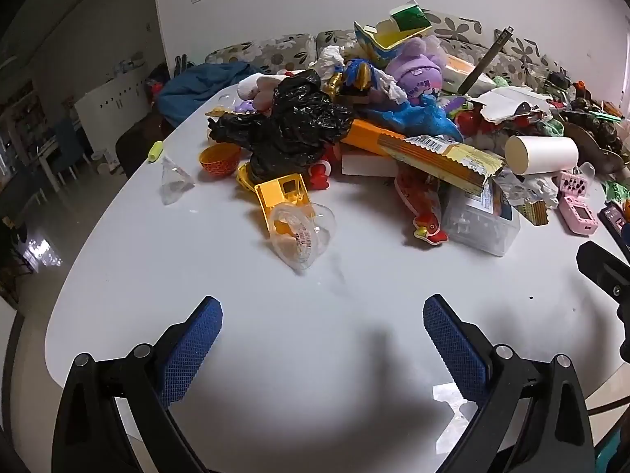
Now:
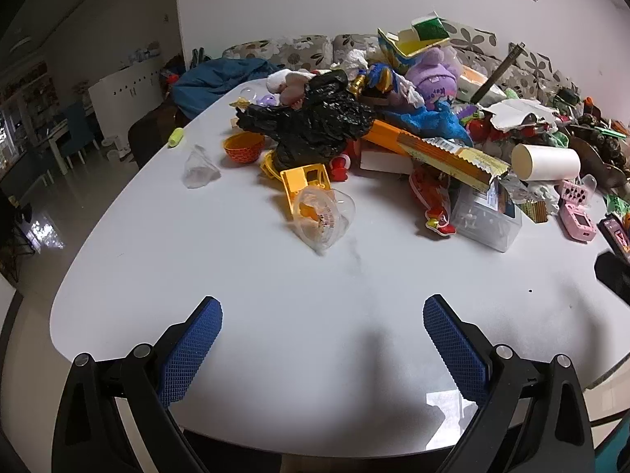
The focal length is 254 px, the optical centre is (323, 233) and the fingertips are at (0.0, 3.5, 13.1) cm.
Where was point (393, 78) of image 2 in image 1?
[371, 73]
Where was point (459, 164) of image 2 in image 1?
[448, 165]
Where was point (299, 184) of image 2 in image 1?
[274, 198]
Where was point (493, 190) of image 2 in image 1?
[487, 190]
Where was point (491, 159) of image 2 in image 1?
[483, 155]
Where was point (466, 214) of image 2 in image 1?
[458, 218]
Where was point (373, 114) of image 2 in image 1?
[351, 115]
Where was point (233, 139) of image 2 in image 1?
[208, 151]
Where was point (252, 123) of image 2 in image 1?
[225, 134]
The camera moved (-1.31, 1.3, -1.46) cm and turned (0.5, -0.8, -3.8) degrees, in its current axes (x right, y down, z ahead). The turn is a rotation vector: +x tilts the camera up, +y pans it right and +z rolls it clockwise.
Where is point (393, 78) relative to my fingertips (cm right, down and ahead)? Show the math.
In image 1: (371, 73)
Lens distortion: too large to triangulate
Estimated depth ≈ 21.2 cm
Right of the camera ≈ 7.0 cm
Down from the camera ≈ -15.4 cm
From the fingertips = (right, down, depth) - fingertips = (7.0, -15.4, 21.2) - (0.0, 3.5, 13.1) = (7.0, -18.9, 8.1) cm
Between the fingers? no
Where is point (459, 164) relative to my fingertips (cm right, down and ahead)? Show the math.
In image 1: (448, 165)
Lens distortion: too large to triangulate
Estimated depth ≈ 16.4 cm
Right of the camera ≈ 10.1 cm
Down from the camera ≈ -5.1 cm
From the fingertips = (right, down, depth) - fingertips = (10.1, -5.1, 16.4) - (0.0, 3.5, 13.1) = (10.1, -8.6, 3.3) cm
Between the fingers? no
